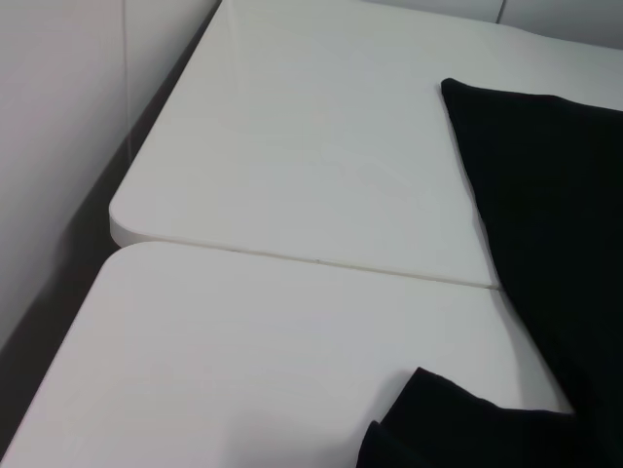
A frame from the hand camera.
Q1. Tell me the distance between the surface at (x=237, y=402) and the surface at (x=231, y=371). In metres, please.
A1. Roughly 0.017 m in a straight line.

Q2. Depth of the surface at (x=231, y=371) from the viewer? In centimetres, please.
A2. That's 28.1 cm.

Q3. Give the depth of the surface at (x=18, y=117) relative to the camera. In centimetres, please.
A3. It's 34.7 cm away.

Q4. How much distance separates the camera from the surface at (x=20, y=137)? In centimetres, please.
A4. About 35.4 cm.

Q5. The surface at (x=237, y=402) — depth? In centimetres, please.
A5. Its depth is about 26.8 cm.

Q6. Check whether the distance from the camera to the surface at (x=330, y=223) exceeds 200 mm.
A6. yes

